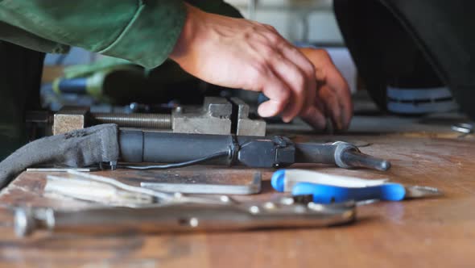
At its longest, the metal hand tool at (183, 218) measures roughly 0.218 metres.
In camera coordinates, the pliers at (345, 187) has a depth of 0.616 metres.
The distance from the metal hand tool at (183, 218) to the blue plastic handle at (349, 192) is 0.136 metres.
